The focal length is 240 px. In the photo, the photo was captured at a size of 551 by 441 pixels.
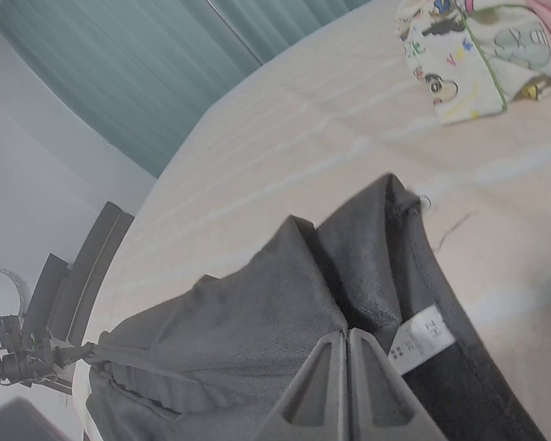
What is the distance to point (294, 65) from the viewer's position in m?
0.578

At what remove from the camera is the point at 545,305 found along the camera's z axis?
54mm

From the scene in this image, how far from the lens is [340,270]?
121 mm

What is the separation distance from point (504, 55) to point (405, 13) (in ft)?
0.635

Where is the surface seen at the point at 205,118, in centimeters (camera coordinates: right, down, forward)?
(-35.6, -48.6, 112.1)

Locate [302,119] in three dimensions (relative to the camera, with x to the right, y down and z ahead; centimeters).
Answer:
(3.3, -14.1, 31.4)

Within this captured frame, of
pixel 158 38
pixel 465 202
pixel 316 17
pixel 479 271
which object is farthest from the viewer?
pixel 158 38

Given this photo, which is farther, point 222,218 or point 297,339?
point 222,218

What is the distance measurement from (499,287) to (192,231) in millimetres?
360

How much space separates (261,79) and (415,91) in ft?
2.397

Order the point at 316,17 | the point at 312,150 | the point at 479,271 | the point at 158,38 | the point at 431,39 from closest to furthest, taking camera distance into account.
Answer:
the point at 479,271 < the point at 431,39 < the point at 312,150 < the point at 316,17 < the point at 158,38

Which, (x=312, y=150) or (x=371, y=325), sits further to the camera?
(x=312, y=150)

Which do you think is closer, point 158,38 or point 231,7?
point 231,7

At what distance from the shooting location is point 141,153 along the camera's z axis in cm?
220.2

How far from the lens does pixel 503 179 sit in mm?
92

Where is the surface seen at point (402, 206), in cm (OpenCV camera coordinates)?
(7.1, -0.8, 12.0)

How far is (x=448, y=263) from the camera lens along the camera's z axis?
0.318 feet

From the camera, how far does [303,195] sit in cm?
21.4

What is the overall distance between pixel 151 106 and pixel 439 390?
2221 mm

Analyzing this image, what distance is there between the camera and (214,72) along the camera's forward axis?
1452mm

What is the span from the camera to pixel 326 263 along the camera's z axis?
130 millimetres

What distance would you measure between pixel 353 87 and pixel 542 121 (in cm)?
23.3

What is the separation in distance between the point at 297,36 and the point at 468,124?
56.38 inches
